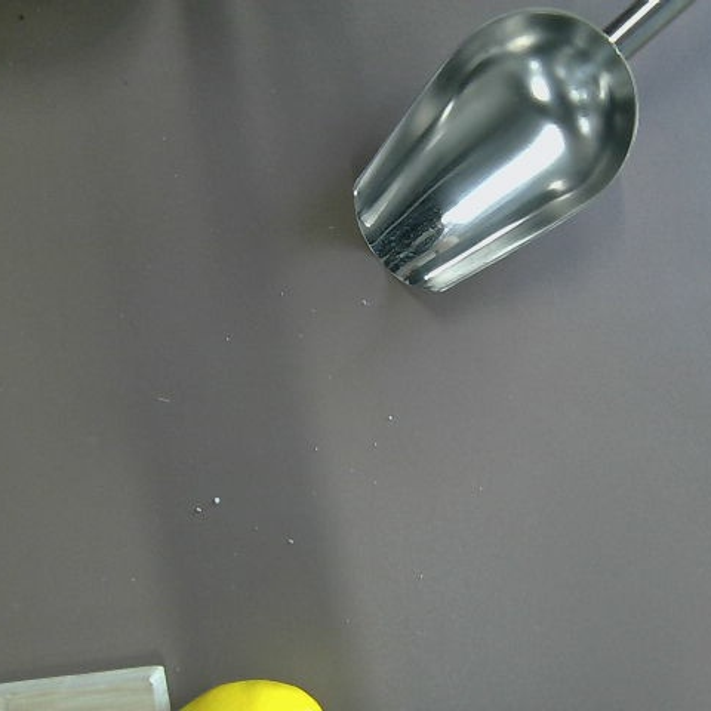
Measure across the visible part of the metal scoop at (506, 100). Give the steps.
True span ≈ 9.6 cm
Edge pixels: (456, 51), (598, 192)
Span in pixels = √((598 - 456)² + (192 - 51)²) = 200 px
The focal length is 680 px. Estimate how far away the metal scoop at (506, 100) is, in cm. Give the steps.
Distance from the camera = focal length × true span / span in pixels = 680 × 9.6 / 200 = 32.6 cm
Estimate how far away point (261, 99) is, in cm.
36.3
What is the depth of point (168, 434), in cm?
36.7
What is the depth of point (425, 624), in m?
0.37
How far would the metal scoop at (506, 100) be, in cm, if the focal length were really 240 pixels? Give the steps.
Distance from the camera = focal length × true span / span in pixels = 240 × 9.6 / 200 = 11.5 cm
